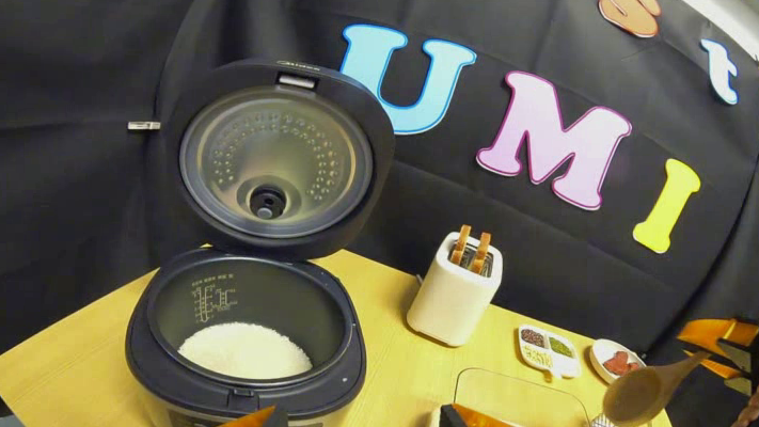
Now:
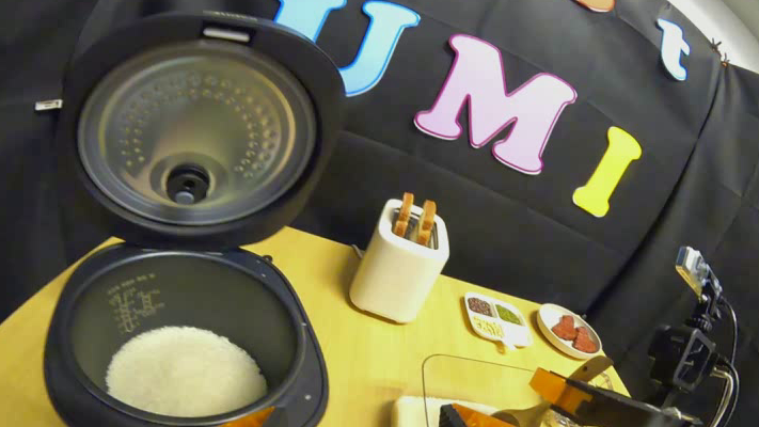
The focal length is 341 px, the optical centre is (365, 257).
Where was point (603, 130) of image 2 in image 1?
[661, 163]
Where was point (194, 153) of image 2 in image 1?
[274, 176]
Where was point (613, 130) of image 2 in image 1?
[671, 163]
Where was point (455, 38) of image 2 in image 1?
[511, 75]
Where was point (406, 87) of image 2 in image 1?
[468, 124]
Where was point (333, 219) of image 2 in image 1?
[401, 252]
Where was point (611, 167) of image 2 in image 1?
[670, 201]
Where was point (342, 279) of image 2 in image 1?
[402, 303]
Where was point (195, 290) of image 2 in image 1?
[266, 293]
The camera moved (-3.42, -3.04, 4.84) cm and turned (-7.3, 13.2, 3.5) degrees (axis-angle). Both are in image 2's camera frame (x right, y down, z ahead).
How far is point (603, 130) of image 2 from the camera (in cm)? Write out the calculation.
Match in image 1: (661, 163)
Lens distortion: too large to triangulate
Depth ≈ 69.6 cm
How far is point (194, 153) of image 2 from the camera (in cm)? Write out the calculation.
Match in image 1: (274, 176)
Lens distortion: too large to triangulate
Depth ≈ 25.8 cm
